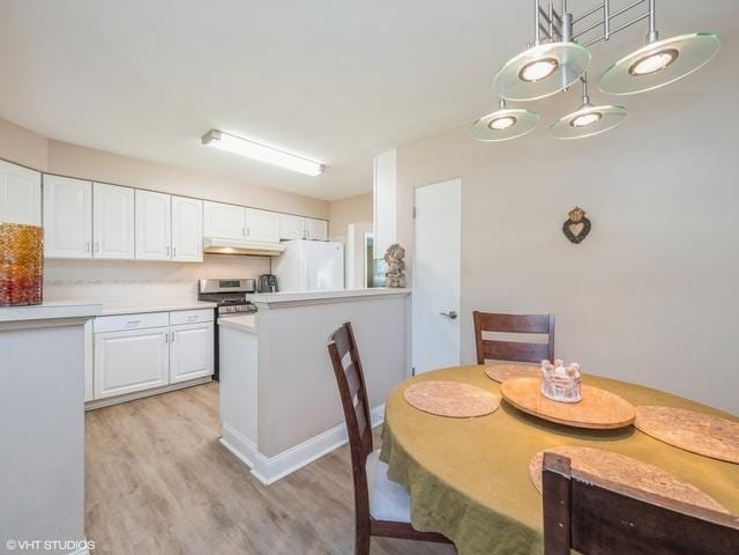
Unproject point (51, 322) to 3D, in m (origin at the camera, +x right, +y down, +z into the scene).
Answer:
(-1.23, 0.17, 1.20)

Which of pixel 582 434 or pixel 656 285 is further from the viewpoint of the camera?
pixel 656 285

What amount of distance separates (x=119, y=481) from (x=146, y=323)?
1619 millimetres

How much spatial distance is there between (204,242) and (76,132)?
1.44 metres

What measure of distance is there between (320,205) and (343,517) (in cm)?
429

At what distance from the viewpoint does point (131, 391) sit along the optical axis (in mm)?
2996

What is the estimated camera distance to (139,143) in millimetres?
2916

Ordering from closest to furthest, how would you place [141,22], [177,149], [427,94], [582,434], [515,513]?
[515,513] < [582,434] < [141,22] < [427,94] < [177,149]

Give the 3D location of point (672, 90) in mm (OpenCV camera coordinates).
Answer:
(1650, -1015, 1684)

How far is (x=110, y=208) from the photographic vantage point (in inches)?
122

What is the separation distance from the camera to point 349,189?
444 cm

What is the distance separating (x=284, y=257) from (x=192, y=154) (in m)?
1.76

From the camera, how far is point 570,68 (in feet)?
3.40

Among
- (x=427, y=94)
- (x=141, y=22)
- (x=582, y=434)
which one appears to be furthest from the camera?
(x=427, y=94)

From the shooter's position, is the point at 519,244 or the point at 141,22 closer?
the point at 141,22

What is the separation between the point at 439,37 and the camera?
64.2 inches

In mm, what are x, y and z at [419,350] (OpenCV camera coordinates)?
(456, 666, 2809)

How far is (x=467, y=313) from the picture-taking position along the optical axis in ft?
8.24

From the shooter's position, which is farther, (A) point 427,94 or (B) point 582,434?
(A) point 427,94

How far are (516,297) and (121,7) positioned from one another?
2.77 m

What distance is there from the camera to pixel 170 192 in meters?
3.51

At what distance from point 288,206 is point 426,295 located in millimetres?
2816

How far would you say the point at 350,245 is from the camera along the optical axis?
190 inches
